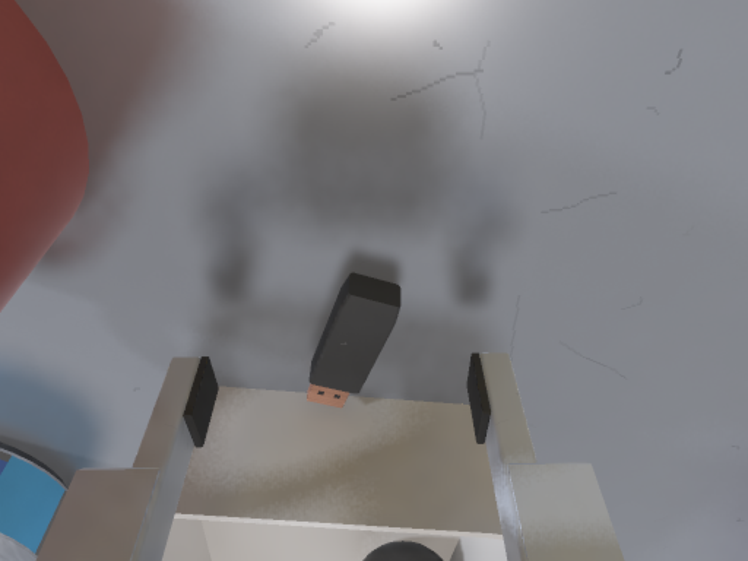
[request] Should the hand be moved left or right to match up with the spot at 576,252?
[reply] Looks like right.
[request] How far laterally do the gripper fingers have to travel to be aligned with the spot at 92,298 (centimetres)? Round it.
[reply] Looks like 7cm to the left.
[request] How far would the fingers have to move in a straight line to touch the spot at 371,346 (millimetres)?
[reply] Looks like 11mm.
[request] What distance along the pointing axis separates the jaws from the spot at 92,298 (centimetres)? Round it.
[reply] Around 2cm forward.
